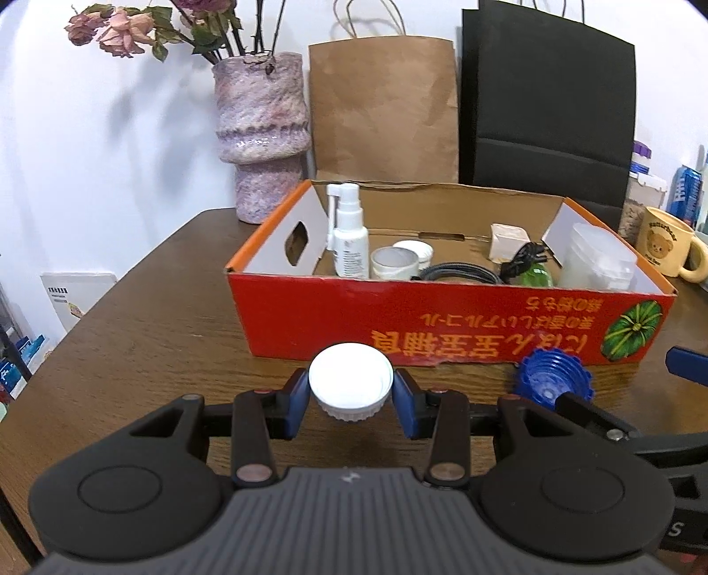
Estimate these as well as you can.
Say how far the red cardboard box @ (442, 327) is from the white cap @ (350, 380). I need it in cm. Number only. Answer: 7.6
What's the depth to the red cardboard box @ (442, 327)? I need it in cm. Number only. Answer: 19.5
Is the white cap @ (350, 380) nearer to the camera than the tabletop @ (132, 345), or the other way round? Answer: white cap
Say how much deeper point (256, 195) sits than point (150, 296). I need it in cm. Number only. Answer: 12.5
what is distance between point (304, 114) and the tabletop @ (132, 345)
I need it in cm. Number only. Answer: 35.7
